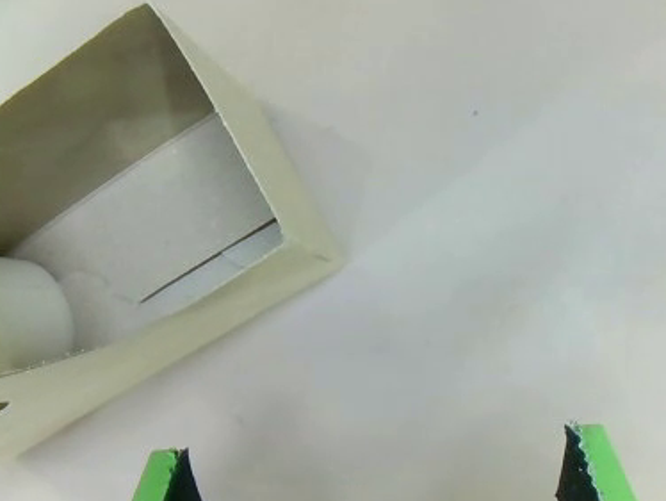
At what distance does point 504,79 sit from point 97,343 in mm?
199

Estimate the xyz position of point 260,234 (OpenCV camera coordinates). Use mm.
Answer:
(-28, -6, 252)

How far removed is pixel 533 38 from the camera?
0.794 ft

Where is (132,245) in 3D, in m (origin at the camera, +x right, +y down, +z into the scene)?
(-0.084, -0.003, 0.262)

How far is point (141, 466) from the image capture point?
25.1cm

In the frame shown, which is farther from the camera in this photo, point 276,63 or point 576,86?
point 276,63

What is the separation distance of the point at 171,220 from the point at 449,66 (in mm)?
128

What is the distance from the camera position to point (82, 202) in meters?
0.27

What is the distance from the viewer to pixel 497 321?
0.23 m

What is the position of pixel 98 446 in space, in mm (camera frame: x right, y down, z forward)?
(-101, 82, 255)

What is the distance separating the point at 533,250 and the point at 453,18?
99 mm

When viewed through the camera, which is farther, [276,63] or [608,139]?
[276,63]

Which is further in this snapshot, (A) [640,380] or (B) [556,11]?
(B) [556,11]

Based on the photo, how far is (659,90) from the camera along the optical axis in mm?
230

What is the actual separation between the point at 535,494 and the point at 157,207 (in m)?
0.19

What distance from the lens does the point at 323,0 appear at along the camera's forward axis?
26.0 centimetres

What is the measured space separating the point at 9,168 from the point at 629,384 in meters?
0.24

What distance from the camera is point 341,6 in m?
0.26

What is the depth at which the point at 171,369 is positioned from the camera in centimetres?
25.3

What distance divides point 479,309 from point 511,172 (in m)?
0.05

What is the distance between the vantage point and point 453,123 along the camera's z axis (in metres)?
0.24
